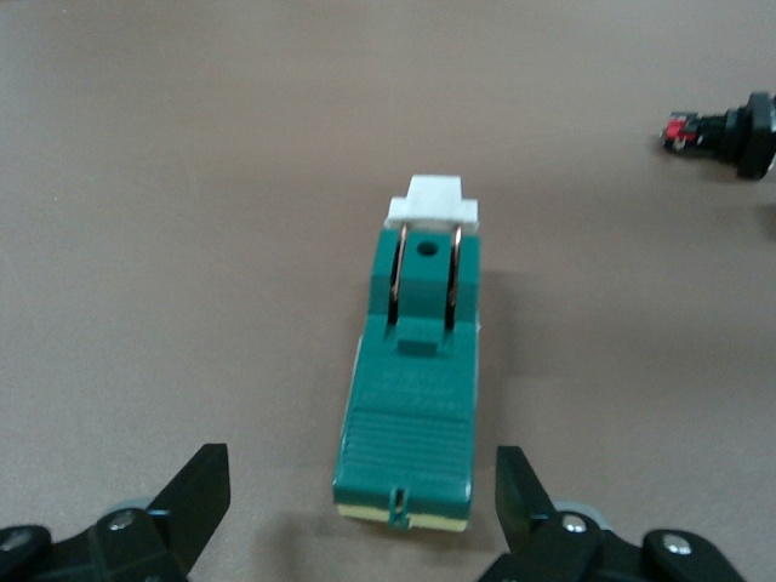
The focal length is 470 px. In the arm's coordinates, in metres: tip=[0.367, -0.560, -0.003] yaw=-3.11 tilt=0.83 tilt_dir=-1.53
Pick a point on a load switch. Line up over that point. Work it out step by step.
Load switch: pixel (418, 388)
Spot straight below the gripper: (362, 473)
Gap right in the image ~ 0.021 m
Gap up in the image ~ 0.020 m
Image right, in the arm's axes = (cos(yaw), sin(yaw)) = (cos(-3.11), sin(-3.11)) = (-1.000, -0.032)
Image up, in the arm's axes = (-sin(yaw), cos(yaw)) = (0.032, -1.000)
Move = gap right * image right + gap up * image up = 0.021 * (-1.000, -0.032) + 0.020 * (0.032, -1.000) = (-0.020, -0.021) m
Target = tip + move = (0.367, -0.560) + (-0.020, -0.021) = (0.347, -0.581) m
Length of the move = sqrt((-0.020)**2 + (-0.021)**2) = 0.029 m
Lined up before the move (within 0.02 m)? 0.029 >= 0.02, so no
